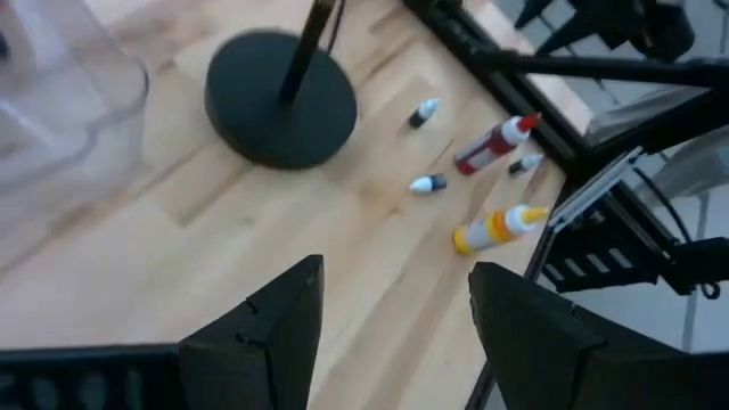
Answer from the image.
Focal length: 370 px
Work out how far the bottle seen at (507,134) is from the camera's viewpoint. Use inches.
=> roughly 15.9 inches
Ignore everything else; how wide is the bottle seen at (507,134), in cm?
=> roughly 3.1 centimeters
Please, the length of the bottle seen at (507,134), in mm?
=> roughly 112 millimeters
